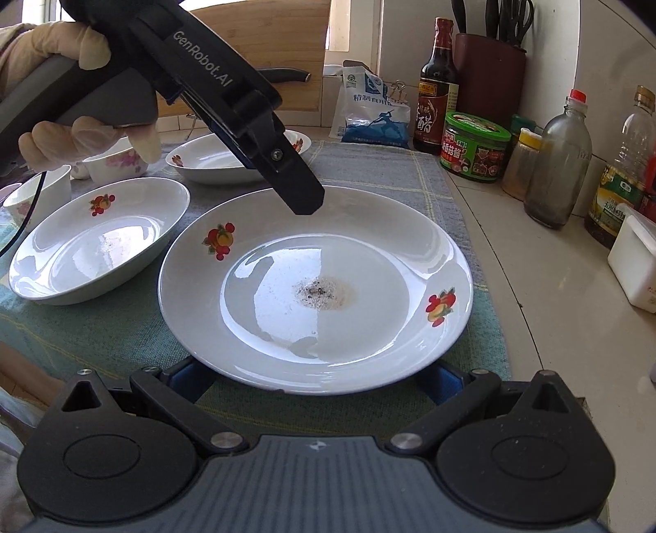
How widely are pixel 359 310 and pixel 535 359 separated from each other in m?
0.122

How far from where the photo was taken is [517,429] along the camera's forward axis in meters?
0.051

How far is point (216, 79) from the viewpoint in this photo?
0.083 meters

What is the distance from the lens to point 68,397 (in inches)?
2.31

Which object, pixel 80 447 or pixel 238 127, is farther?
pixel 238 127

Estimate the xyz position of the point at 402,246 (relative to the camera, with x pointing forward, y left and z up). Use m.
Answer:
(0.212, -0.061, 0.025)

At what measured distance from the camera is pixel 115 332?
0.163 m

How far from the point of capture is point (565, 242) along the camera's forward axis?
0.884 feet

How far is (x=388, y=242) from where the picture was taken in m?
0.219

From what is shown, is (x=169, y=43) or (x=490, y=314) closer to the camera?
(x=169, y=43)

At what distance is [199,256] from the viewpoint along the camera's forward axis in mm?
192

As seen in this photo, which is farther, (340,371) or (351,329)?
(351,329)

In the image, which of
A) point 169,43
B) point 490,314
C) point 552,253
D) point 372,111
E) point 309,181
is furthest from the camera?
point 372,111

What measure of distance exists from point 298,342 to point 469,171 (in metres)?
0.360

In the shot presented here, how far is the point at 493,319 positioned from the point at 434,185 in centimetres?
22.0

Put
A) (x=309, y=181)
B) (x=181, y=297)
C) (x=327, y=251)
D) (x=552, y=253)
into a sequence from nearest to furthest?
(x=309, y=181) → (x=181, y=297) → (x=327, y=251) → (x=552, y=253)

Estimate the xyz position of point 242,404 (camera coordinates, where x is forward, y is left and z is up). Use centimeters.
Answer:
(13.7, 3.7, -5.9)

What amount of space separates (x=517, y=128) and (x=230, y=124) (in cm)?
44.4

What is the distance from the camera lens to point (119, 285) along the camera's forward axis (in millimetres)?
182

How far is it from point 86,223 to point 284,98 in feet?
1.242

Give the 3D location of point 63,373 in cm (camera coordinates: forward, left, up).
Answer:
(13.5, 15.9, -5.8)

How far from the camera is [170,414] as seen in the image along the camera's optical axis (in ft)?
0.206
